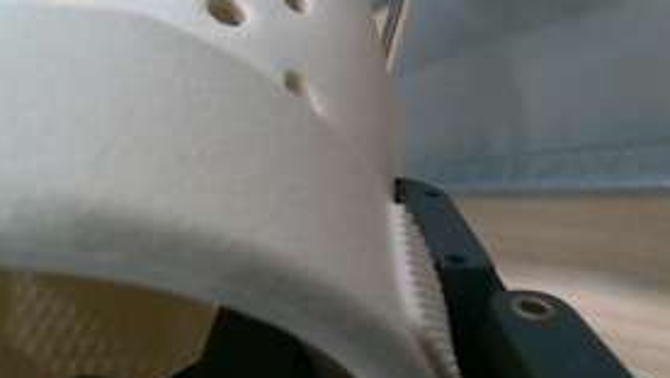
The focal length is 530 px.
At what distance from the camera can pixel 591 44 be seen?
0.345 m

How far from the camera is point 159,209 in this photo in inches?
1.93

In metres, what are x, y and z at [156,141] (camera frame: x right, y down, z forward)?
(-0.018, -0.005, 0.053)

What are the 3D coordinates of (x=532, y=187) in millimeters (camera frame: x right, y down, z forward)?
(128, -1, 347)

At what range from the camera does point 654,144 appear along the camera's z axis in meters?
0.290

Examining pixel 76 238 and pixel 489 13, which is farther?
pixel 489 13

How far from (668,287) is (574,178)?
3.34 inches

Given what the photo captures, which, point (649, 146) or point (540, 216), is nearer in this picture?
point (649, 146)

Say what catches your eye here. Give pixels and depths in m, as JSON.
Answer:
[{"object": "clog", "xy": [105, 134], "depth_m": 0.050}]

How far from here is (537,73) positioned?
376mm

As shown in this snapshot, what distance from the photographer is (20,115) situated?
48 mm

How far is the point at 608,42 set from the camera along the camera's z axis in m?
0.336

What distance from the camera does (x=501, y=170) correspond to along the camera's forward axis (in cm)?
37.4

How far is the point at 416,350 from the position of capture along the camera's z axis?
2.51 inches

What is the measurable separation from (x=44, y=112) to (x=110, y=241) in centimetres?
1.4

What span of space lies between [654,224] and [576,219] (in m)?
0.044

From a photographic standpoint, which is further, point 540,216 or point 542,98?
point 542,98

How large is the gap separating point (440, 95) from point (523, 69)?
0.084 metres
